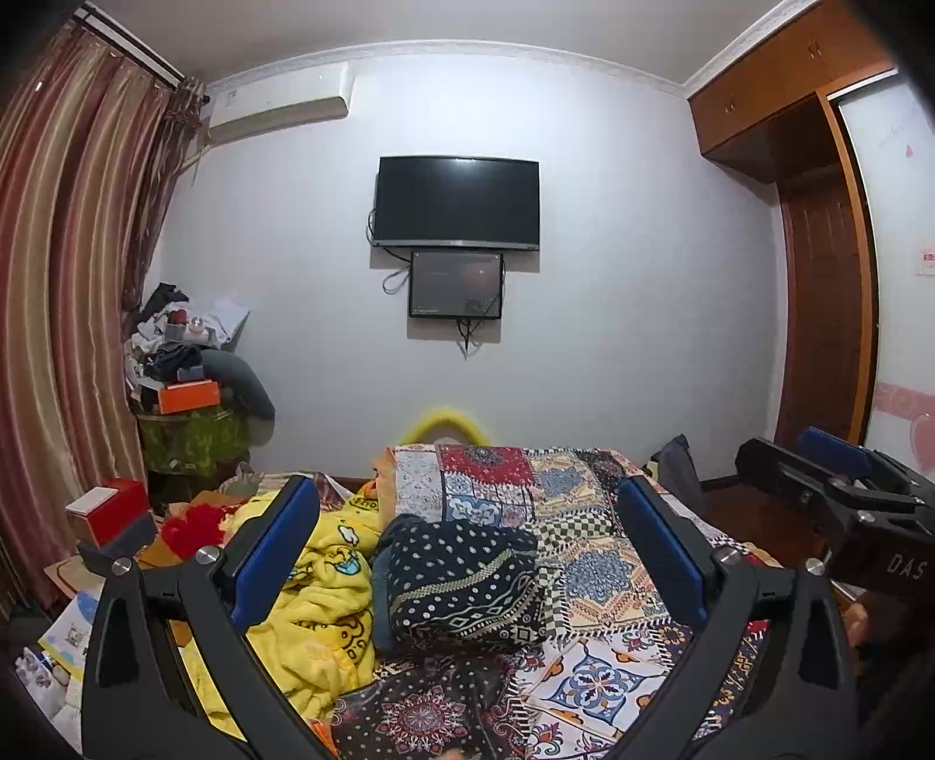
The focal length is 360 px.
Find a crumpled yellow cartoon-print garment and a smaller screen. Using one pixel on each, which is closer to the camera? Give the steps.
Crumpled yellow cartoon-print garment: pixel (316, 603), depth ≈ 38.2 cm
Smaller screen: pixel (456, 285), depth ≈ 145.3 cm
Depths: 38.2 < 145.3
Closer to the camera: crumpled yellow cartoon-print garment
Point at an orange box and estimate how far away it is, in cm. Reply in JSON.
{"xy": [187, 398], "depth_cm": 105.8}
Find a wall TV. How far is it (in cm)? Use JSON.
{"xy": [456, 202], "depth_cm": 140.4}
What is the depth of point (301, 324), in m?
1.514
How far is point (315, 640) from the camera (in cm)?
33.2
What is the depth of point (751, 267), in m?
1.594
